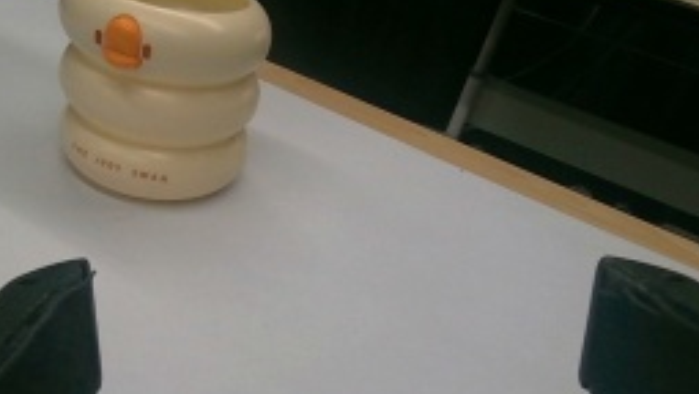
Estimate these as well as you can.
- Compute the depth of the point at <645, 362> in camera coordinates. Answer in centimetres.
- 8.1cm
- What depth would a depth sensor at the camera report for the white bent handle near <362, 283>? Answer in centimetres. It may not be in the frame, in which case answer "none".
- none
